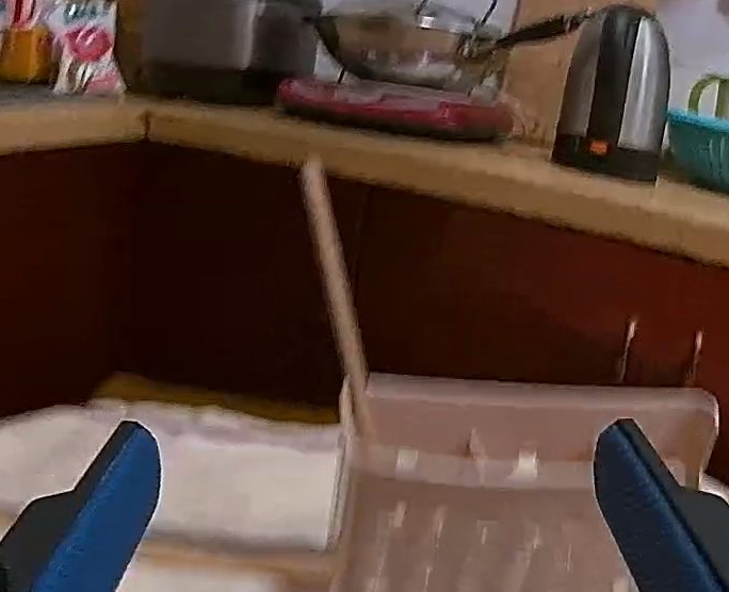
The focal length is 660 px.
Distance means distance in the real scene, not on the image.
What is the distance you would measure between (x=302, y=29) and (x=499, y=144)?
380mm

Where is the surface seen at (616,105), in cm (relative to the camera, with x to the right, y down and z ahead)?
(31.1, -23.2, 74.6)

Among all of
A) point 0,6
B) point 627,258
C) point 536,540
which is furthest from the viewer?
point 0,6

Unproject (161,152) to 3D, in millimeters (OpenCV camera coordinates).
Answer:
(-286, -199, 879)

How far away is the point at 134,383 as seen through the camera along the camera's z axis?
58.3 centimetres

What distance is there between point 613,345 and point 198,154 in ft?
1.89

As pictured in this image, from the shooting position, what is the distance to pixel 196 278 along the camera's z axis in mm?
908

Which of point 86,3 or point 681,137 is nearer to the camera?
point 681,137

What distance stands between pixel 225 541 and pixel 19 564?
328 millimetres

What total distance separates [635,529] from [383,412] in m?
0.19

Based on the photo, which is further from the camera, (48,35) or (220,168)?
(48,35)

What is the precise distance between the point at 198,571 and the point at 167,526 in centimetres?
5.0

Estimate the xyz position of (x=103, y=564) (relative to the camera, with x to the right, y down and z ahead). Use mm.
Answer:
(-39, 41, 88)

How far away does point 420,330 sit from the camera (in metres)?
0.77

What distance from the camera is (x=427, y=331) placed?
76.7 cm

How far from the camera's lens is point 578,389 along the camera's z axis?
703 millimetres

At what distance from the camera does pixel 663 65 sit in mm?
752

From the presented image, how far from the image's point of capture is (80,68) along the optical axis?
999mm

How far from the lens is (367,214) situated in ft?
2.51

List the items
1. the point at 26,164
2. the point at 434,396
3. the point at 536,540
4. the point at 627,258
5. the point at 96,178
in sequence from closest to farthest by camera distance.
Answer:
the point at 536,540 < the point at 434,396 < the point at 627,258 < the point at 26,164 < the point at 96,178

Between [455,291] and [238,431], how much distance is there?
324mm

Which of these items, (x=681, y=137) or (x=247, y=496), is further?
(x=681, y=137)

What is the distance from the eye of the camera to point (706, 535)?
77 mm
